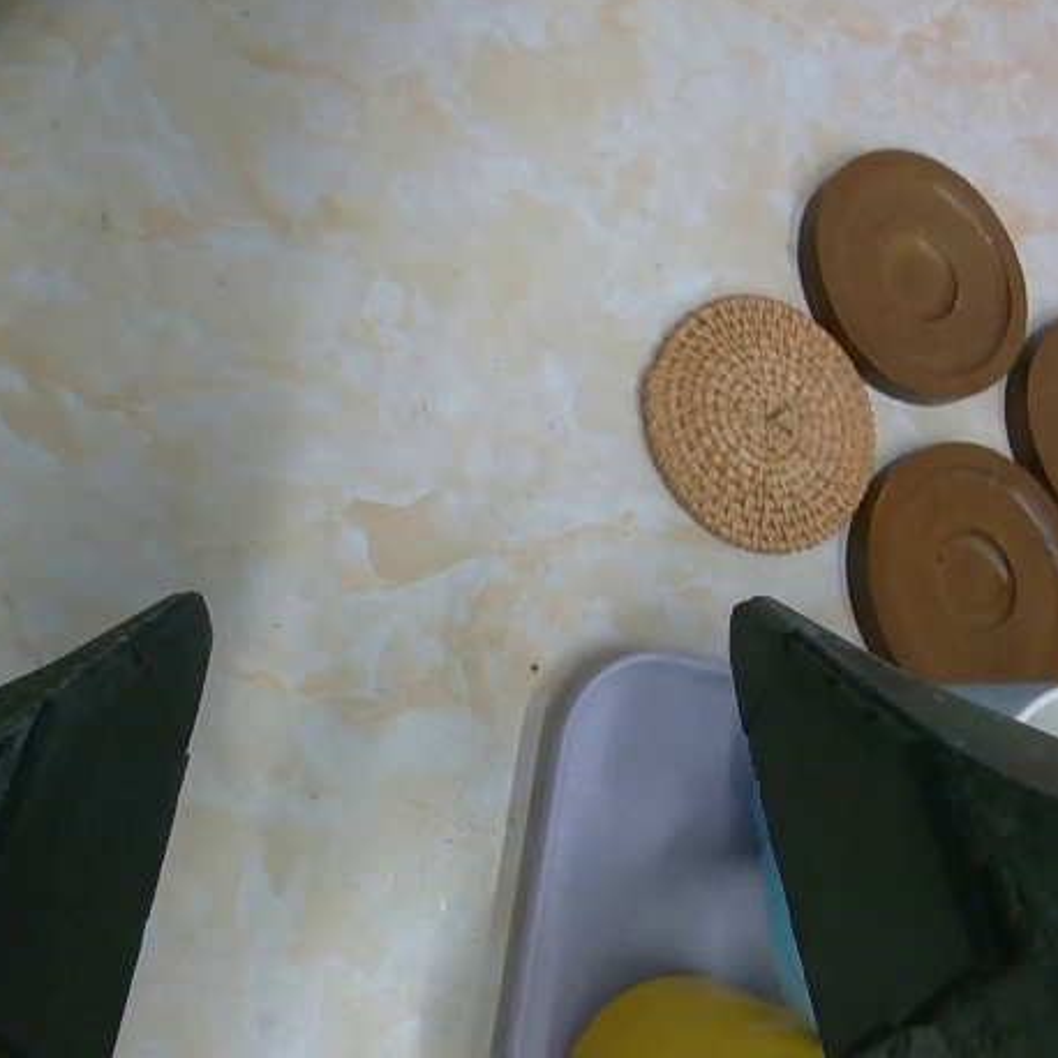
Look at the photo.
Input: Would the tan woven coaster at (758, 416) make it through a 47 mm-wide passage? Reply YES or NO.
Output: NO
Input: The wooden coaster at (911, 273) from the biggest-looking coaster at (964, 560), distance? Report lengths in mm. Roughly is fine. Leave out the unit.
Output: 118
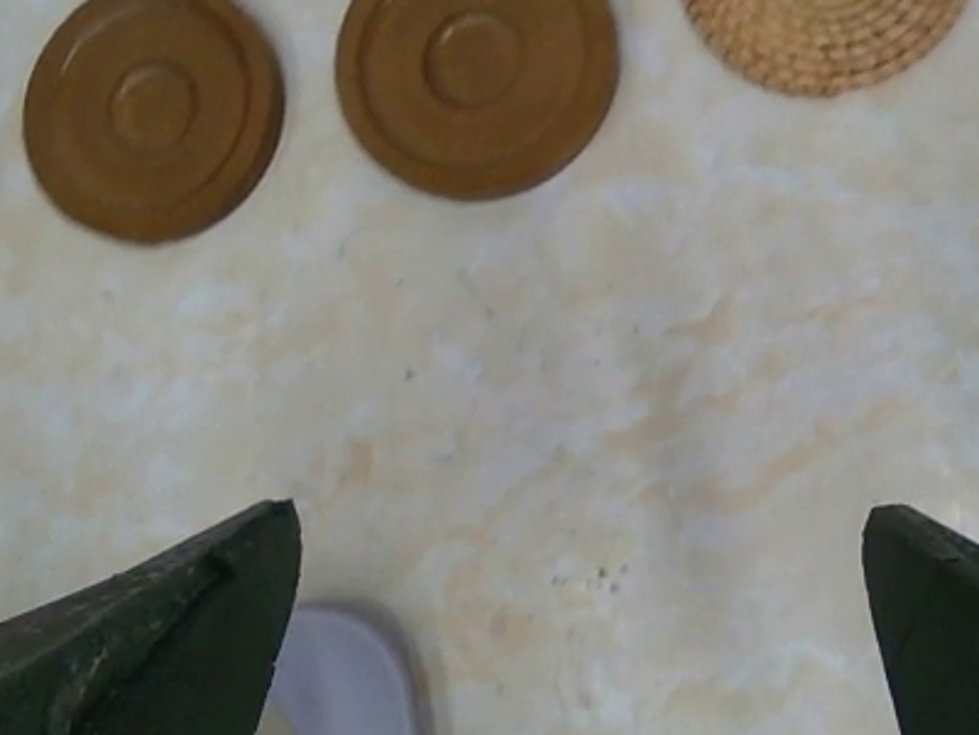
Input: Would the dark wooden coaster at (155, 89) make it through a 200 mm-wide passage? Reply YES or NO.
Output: YES
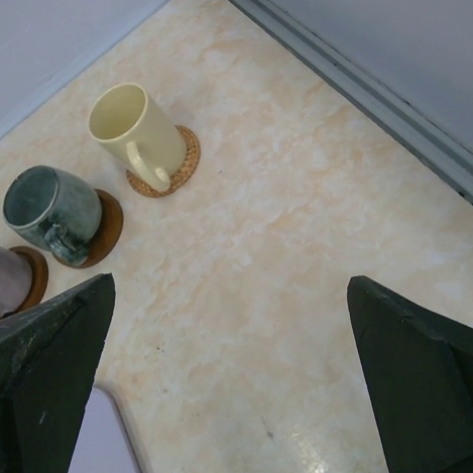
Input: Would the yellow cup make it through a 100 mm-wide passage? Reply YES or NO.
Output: YES
